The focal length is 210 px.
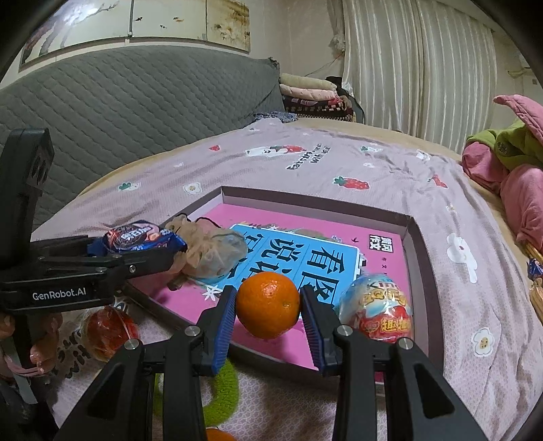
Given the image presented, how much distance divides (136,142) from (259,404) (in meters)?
0.87

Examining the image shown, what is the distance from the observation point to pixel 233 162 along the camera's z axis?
49.7cm

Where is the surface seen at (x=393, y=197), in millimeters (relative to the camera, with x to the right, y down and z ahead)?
(242, -79, 351)

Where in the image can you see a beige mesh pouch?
(210, 252)

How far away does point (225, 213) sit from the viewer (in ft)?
1.03

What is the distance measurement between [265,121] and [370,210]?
87.1cm

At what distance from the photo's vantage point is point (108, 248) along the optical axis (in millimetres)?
140

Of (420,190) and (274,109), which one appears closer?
(420,190)

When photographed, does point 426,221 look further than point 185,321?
Yes

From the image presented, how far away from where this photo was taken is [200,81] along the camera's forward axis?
2.647 feet

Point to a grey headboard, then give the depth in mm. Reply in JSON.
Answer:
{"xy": [136, 101], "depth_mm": 561}

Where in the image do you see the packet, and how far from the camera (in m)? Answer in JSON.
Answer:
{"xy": [139, 237], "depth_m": 0.148}

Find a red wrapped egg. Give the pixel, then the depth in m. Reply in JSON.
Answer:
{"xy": [109, 330], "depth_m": 0.108}

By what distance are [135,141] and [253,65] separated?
1.11m

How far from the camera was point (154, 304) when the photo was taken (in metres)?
0.14

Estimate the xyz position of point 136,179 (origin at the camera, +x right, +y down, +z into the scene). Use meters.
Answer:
(-0.360, -0.157, 0.467)

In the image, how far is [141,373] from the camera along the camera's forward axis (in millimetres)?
53

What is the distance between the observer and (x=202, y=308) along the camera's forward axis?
0.17 meters

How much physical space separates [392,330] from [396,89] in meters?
2.77

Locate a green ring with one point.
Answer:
(220, 397)

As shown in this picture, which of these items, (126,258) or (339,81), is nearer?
(126,258)

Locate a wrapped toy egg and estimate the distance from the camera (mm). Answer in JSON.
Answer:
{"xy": [376, 310], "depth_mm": 106}

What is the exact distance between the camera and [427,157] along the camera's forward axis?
56.8cm
